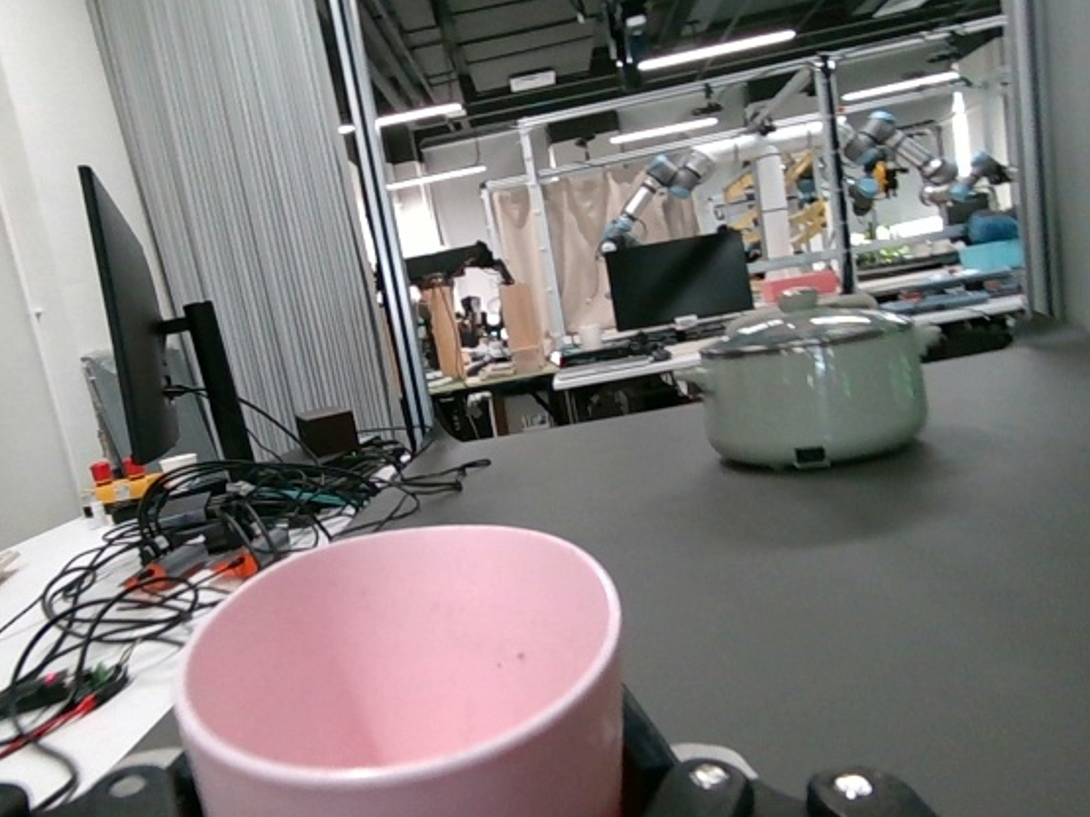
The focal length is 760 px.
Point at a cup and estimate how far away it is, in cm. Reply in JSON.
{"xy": [399, 715], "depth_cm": 14.8}
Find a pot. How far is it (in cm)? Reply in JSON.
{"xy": [810, 385], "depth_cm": 79.6}
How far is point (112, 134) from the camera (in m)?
2.580
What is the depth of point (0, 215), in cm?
213.8
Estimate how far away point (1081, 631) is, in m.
0.410
